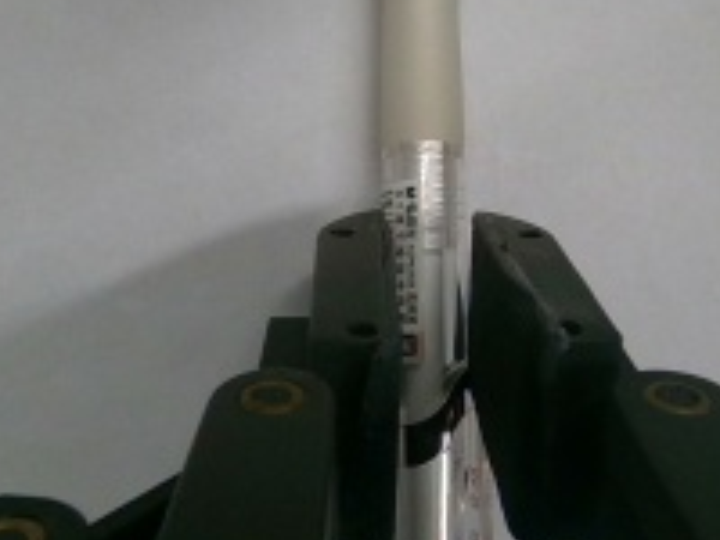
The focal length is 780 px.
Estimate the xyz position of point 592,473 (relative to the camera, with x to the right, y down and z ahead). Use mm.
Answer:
(23, 21, 78)

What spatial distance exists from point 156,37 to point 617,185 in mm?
76

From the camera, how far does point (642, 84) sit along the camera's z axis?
0.436 feet

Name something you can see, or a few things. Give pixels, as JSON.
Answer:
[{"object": "clear pen", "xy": [419, 113]}]

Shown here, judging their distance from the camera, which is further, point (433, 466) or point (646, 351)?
point (646, 351)

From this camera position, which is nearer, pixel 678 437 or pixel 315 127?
pixel 678 437

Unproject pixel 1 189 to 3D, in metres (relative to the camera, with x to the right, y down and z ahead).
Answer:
(-0.042, -0.009, 0.091)

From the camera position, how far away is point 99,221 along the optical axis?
0.10 m

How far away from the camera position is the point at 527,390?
0.263ft

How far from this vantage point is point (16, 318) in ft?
0.30

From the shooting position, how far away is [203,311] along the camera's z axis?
0.10 m

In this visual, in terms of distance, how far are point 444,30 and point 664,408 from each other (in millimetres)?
51

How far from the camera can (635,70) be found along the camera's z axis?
13.2 cm

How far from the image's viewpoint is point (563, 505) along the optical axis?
7.9cm

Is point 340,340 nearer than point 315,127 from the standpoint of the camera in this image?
Yes

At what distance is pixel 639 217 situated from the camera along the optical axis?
5.10 inches
